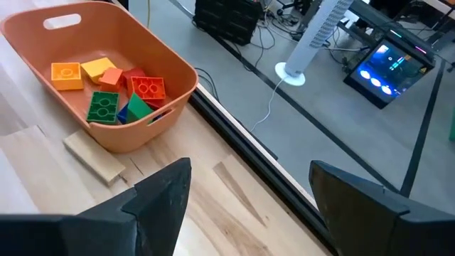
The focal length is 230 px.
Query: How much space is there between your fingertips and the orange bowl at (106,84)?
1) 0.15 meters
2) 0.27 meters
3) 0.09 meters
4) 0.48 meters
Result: 2
